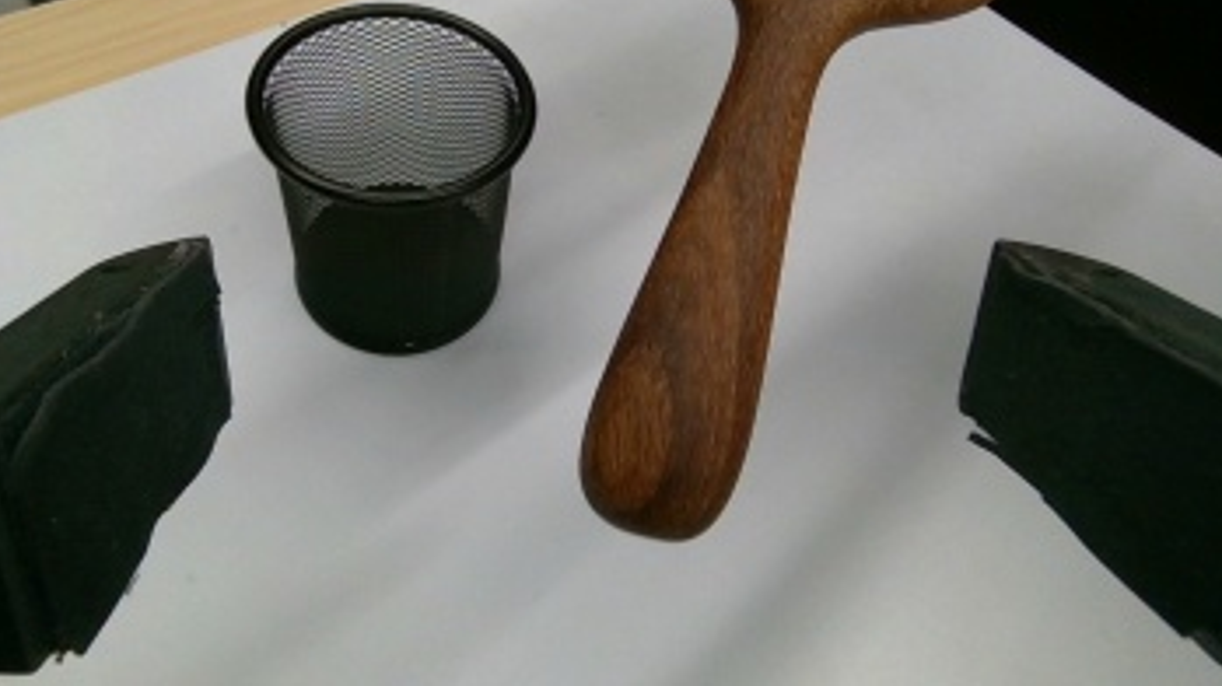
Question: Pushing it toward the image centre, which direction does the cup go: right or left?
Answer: right

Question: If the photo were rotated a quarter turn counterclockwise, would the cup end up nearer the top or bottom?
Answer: bottom

